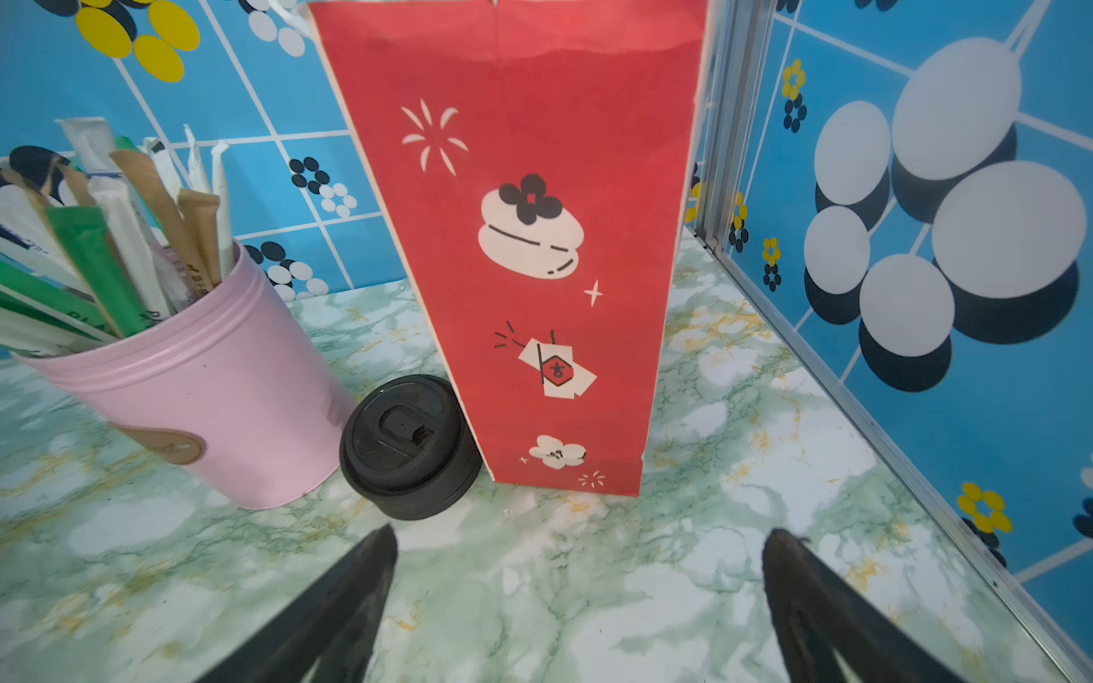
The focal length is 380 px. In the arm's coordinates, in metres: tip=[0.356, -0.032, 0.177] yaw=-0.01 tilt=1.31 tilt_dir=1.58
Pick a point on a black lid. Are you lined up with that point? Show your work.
Black lid: pixel (411, 461)
Where the gripper would land if lowered vertically: below the picture
Offset right in the picture: about -0.110 m
Offset up in the picture: about 0.096 m
Picture right, in the arm's axes = (cos(yaw), sin(yaw)) = (cos(-0.01), sin(-0.01)) = (1.000, -0.010)
Picture up, in the arm's axes = (-sin(yaw), cos(yaw)) = (0.010, 1.000)
Move = offset right * picture right + offset up * picture up = -0.110 * (1.000, -0.010) + 0.096 * (0.010, 1.000) = (-0.109, 0.097) m
Target = tip + move = (0.356, -0.032) + (-0.109, 0.097) = (0.247, 0.065) m
Length of the move = sqrt((-0.109)^2 + 0.097^2) = 0.146 m
Lined up (within 0.02 m)? 0.146 >= 0.02, so no
